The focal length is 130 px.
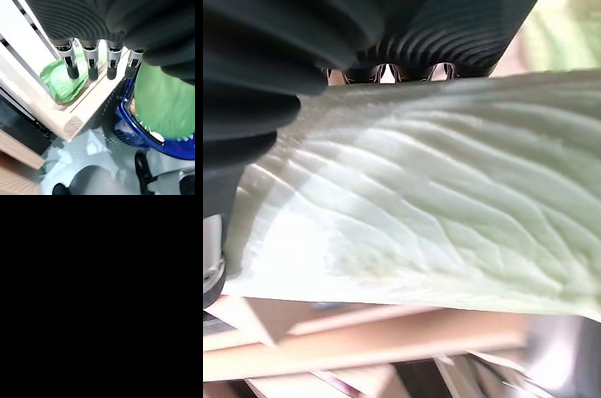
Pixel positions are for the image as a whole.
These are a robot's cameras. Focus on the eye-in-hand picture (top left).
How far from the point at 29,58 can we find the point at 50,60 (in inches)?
2.01

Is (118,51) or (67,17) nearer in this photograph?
(67,17)

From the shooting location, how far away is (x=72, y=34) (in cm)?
9.3

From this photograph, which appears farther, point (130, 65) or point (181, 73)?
point (130, 65)

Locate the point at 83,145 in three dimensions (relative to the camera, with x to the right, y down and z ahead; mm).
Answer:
(-79, 281, 739)

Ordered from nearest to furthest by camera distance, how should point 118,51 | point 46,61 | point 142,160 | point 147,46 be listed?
point 147,46, point 118,51, point 46,61, point 142,160

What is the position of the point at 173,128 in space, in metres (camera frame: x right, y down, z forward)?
(0.107, 0.044, 0.170)

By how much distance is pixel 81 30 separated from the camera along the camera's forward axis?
0.284 feet

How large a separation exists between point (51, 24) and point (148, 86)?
0.122m

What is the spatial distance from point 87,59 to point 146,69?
7.1 cm

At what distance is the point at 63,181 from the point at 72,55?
2.344 feet

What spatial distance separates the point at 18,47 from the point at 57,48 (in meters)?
0.275

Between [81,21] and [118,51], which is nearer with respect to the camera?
[81,21]

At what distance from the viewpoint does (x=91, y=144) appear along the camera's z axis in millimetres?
751

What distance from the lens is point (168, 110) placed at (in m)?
0.161

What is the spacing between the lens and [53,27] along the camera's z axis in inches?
3.49

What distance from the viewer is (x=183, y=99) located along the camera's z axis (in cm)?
14.7

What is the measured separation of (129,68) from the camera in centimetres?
16.5

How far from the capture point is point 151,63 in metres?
0.076

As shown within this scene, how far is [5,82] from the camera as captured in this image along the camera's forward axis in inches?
8.05

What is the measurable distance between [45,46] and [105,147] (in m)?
0.624

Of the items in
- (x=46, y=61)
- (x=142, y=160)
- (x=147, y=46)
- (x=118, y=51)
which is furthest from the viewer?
(x=142, y=160)

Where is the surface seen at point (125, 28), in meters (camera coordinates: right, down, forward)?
(0.014, -0.034, 0.065)
